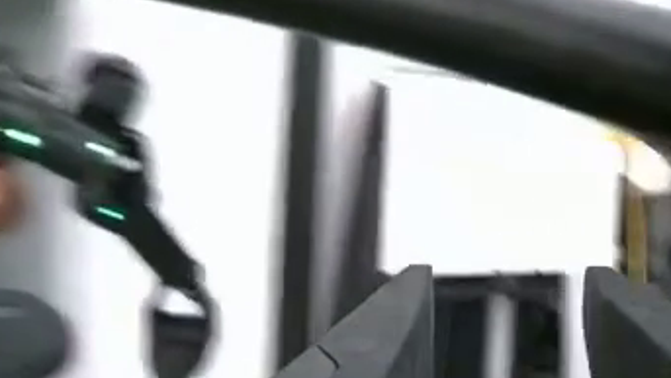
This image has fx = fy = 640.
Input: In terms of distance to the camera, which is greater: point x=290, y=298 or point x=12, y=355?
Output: Point x=12, y=355
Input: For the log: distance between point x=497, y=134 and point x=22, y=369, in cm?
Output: 201 centimetres
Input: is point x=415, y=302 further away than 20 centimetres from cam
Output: No
